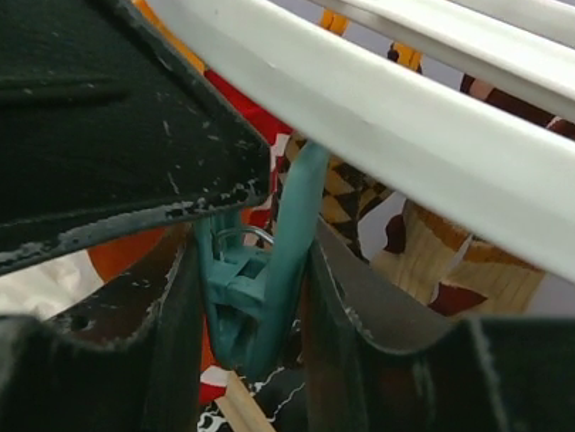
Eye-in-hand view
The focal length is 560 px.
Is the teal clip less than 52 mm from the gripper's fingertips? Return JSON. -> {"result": true}
